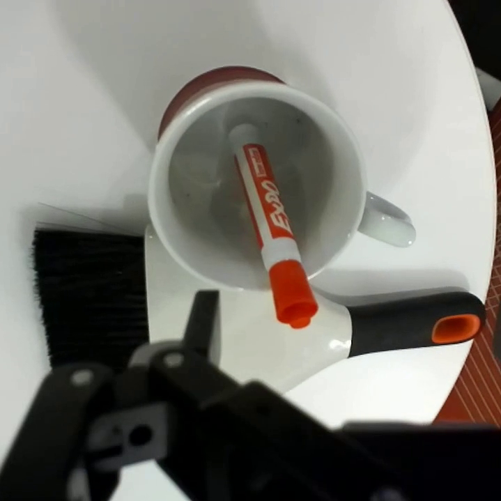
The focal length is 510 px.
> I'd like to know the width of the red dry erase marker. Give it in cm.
roughly 1.6 centimetres
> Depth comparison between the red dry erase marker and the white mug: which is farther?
the white mug
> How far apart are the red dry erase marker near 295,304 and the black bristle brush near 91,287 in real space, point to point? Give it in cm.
roughly 13.2 centimetres
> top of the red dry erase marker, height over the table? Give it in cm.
roughly 10.2 centimetres
